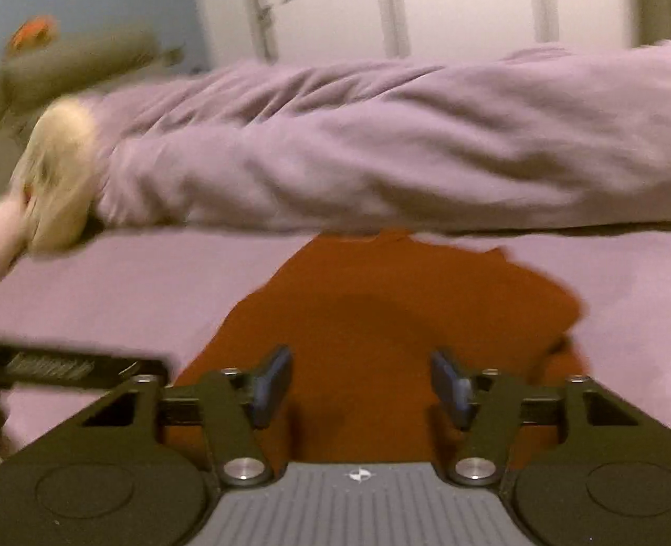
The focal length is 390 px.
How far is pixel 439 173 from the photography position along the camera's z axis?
385 millimetres

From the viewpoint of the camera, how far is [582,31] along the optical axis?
139.6 cm

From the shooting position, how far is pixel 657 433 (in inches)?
2.06

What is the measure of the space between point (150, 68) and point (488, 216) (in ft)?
6.169

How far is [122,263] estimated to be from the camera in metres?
0.507

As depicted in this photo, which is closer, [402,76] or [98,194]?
[402,76]

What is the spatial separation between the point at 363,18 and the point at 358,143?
186.8cm

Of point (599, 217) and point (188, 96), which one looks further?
point (188, 96)

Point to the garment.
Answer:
(407, 305)

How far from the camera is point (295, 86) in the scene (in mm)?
596

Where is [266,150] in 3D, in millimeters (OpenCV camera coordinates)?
(-89, -154, 474)

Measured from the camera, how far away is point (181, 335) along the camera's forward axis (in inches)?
13.94

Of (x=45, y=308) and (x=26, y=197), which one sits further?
(x=26, y=197)

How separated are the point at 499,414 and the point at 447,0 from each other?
7.075ft

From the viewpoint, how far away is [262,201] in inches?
18.66

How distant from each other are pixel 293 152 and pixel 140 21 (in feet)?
5.658

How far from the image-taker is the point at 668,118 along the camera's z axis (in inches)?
10.31

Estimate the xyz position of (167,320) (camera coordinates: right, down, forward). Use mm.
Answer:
(-173, 50, 376)
